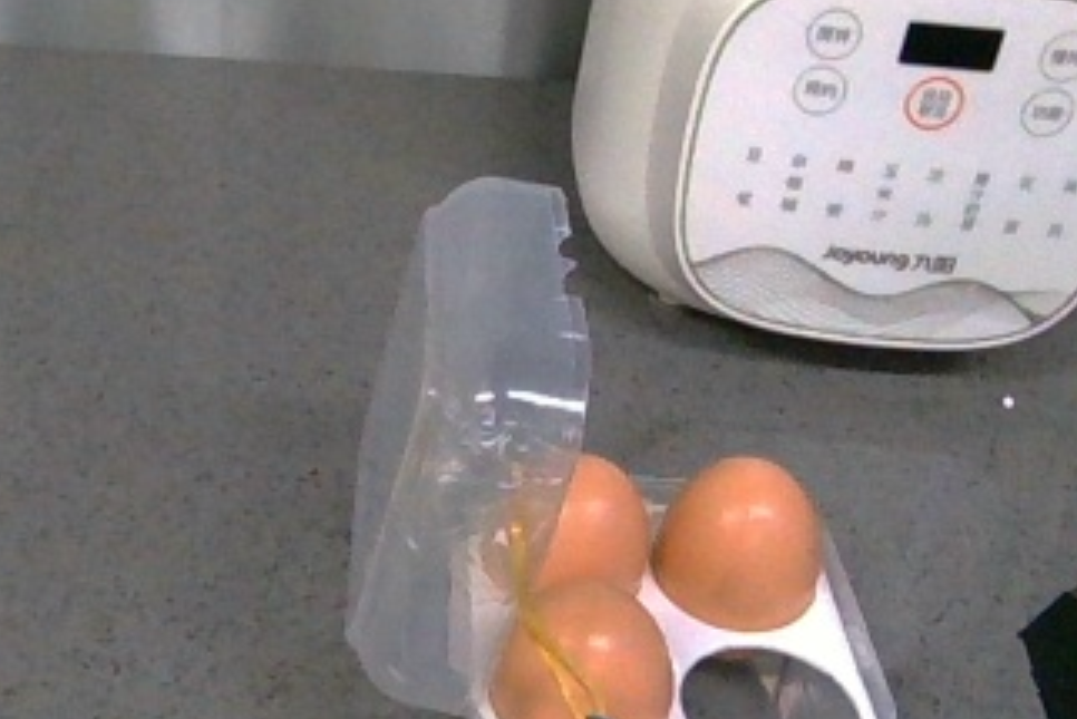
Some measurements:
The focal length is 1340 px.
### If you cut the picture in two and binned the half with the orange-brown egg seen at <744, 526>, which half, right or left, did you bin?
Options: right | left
right

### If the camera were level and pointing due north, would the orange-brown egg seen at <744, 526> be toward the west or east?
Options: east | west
east

